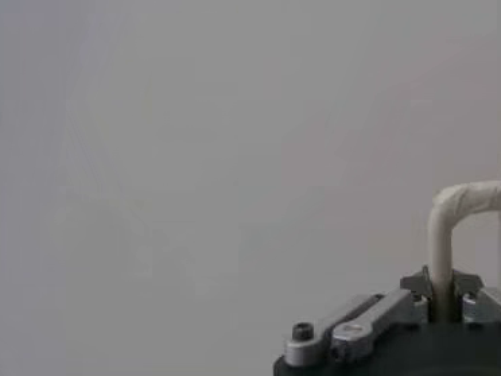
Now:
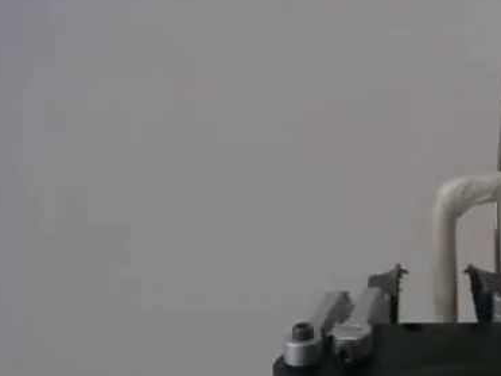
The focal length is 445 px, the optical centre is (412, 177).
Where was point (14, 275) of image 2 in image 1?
[262, 135]
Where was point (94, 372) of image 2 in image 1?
[305, 226]
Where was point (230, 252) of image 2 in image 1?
[435, 145]
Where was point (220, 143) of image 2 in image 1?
[443, 47]
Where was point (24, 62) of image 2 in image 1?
out of view
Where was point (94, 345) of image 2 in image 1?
[310, 204]
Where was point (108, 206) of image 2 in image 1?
[342, 89]
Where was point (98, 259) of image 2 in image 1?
[326, 132]
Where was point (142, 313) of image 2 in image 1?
[351, 184]
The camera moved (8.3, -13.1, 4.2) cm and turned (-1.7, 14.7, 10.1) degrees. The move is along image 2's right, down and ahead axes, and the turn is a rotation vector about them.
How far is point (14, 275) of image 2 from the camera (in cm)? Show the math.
Match in image 1: (262, 135)
Lens distortion: too large to triangulate
Depth by eye ≈ 48.0 cm
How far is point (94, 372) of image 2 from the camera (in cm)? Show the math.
Match in image 1: (305, 226)
Lens distortion: small
With the camera's turn undone = (305, 226) rotated by (1.7, -14.7, -10.1) degrees = (185, 247)
Disparity in y = 247 - 372 = -125 px
Pixels from centre = 247 - 177 = 70 px
Depth = (focal length · move down - pixels from centre · move ahead) / disparity = (445 · (-13.1) - 70 · 4.2) / (-125) = (-5829.5 - 294) / (-125) = -6123.5 / (-125) = 49.0 cm
